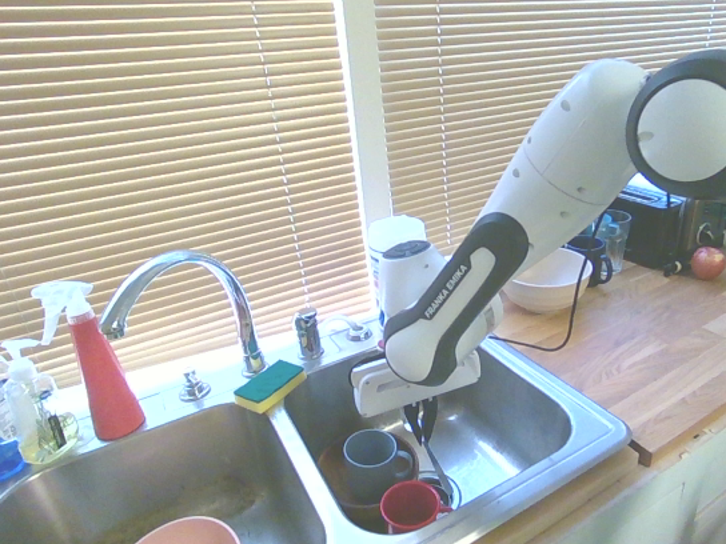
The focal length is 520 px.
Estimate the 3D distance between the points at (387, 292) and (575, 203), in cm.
30.7
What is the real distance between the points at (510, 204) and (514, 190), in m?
0.015
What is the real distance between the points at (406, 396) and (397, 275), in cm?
21.2
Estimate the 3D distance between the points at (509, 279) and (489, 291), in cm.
2.5
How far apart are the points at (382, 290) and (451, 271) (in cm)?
19.5
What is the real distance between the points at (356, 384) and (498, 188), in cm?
38.4
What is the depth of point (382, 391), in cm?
77.4
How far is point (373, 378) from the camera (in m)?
0.758
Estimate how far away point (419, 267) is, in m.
0.692
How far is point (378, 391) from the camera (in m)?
0.771
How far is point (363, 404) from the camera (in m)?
0.769
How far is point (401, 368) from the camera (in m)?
0.615
